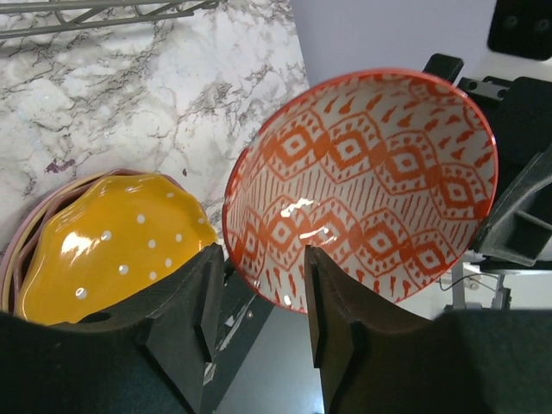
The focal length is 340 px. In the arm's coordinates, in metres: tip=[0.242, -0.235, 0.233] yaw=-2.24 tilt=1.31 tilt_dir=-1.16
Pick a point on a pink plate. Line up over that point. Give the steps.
Pink plate: pixel (15, 250)
Spot straight below the gripper: (248, 254)
Error right in the picture: about -0.018 m
Error up in the picture: about 0.004 m
Picture right, in the arm's axes = (cos(yaw), sin(yaw)) = (cos(-2.24), sin(-2.24)) = (-0.620, -0.784)
Picture up, in the arm's axes = (-sin(yaw), cos(yaw)) = (0.784, -0.620)
Move = error right * picture right + error up * picture up = -0.018 * (-0.620, -0.784) + 0.004 * (0.784, -0.620) = (0.014, 0.012) m
Target = tip + move = (0.242, -0.235) + (0.014, 0.012) = (0.256, -0.223) m
Distance to move = sqrt(0.014^2 + 0.012^2) = 0.018 m
Lined up already (within 0.02 m)? 0.018 < 0.02, so yes
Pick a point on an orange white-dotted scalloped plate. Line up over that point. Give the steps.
Orange white-dotted scalloped plate: pixel (113, 246)
Spot straight below the gripper: (248, 254)
Error right in the picture: about 0.044 m (measured in the arm's xy plane; from this camera angle, the point appears left of the landing spot)
Error up in the picture: about 0.008 m
Picture right, in the arm's axes = (cos(yaw), sin(yaw)) = (cos(-2.24), sin(-2.24)) = (-0.620, -0.784)
Picture up, in the arm's axes = (-sin(yaw), cos(yaw)) = (0.784, -0.620)
Move = error right * picture right + error up * picture up = 0.044 * (-0.620, -0.784) + 0.008 * (0.784, -0.620) = (-0.021, -0.039) m
Target = tip + move = (0.242, -0.235) + (-0.021, -0.039) = (0.221, -0.274) m
Distance to move = sqrt((-0.021)^2 + (-0.039)^2) = 0.044 m
Lined up already (within 0.02 m)? 0.044 >= 0.02, so no
